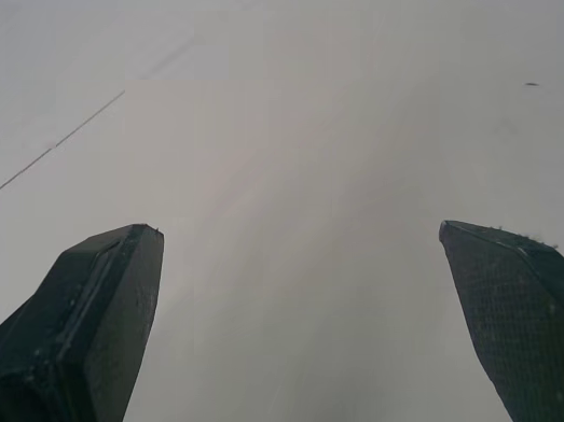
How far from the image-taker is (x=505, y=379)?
77mm

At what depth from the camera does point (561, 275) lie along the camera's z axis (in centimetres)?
6.9

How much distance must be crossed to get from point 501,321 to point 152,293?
0.068 metres

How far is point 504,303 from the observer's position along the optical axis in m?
0.077

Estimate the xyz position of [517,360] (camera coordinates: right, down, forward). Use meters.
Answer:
(0.040, 0.025, 0.074)

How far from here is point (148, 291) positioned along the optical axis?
84 millimetres

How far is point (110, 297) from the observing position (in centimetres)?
6.4

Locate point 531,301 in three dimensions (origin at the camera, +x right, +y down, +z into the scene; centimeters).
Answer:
(4.0, 1.5, 7.0)

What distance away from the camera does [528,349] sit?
71 millimetres

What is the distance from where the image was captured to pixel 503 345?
0.256 feet

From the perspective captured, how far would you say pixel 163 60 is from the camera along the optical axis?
0.982 ft

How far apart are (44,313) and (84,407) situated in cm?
1.4

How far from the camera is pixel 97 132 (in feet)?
0.837

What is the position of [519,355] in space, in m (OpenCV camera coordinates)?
(0.040, 0.024, 0.073)

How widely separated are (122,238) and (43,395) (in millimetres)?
31

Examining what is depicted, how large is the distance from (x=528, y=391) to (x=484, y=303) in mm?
18
